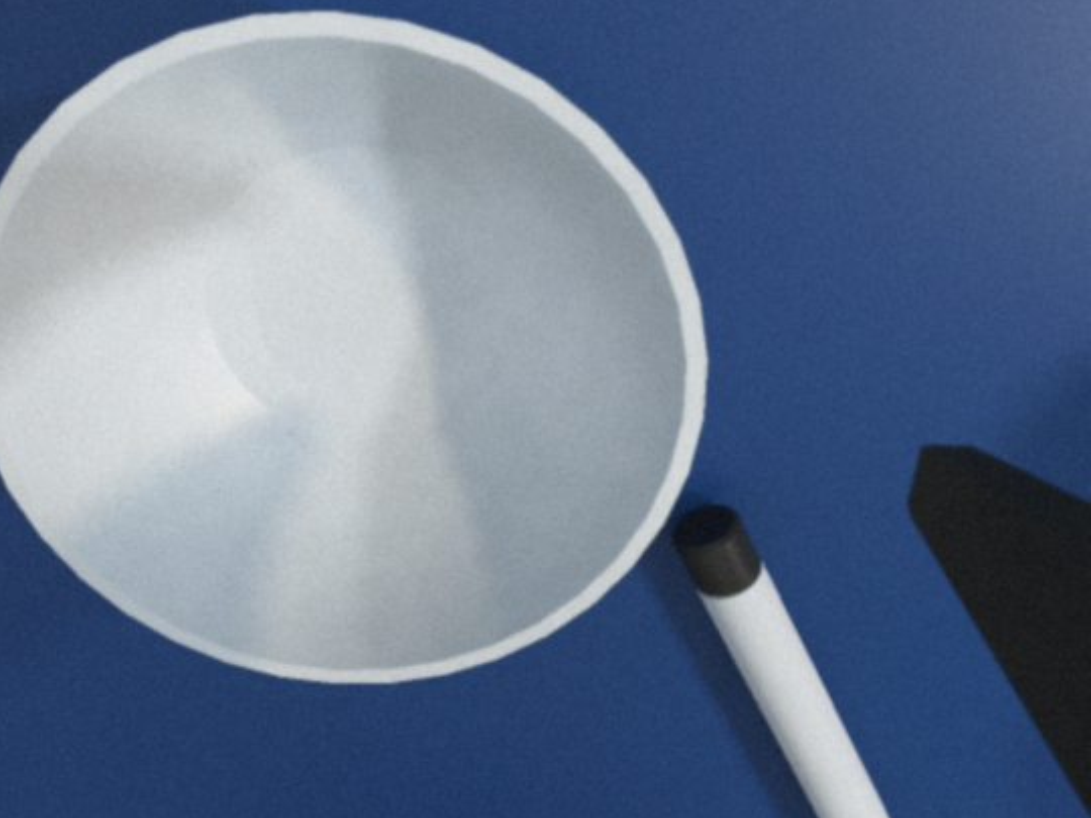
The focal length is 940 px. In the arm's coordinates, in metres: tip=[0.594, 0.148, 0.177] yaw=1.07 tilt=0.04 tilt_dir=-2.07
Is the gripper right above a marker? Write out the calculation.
Marker: at (776, 665)
Where the gripper would land: (453, 235)
Offset right in the picture ≈ 0.074 m
Offset up in the picture ≈ -0.093 m
Picture right, in the arm's axes = (cos(yaw), sin(yaw)) = (cos(1.07), sin(1.07)) = (0.480, 0.877)
Picture up, in the arm's axes = (-sin(yaw), cos(yaw)) = (-0.877, 0.480)
Move = offset right · picture right + offset up · picture up = 0.074 · (0.480, 0.877) + (-0.093) · (-0.877, 0.480) = (0.117, 0.020) m
Target = tip + move = (0.594, 0.148) + (0.117, 0.020) = (0.711, 0.168) m
Distance to move = √(0.117² + 0.020²) = 0.119 m
Lined up (within 0.02 m)? 0.119 ≥ 0.02, so no
